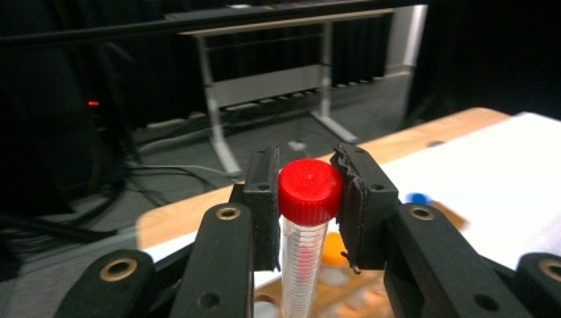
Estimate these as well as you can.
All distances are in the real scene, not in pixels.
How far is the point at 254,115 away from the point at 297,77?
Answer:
48cm
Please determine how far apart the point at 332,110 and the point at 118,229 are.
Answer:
157cm
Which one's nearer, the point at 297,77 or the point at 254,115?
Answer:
the point at 297,77
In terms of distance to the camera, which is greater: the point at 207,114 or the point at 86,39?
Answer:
the point at 207,114
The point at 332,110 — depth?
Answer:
215cm
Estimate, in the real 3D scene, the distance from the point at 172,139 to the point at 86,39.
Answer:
104cm
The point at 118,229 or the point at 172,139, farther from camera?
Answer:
the point at 172,139
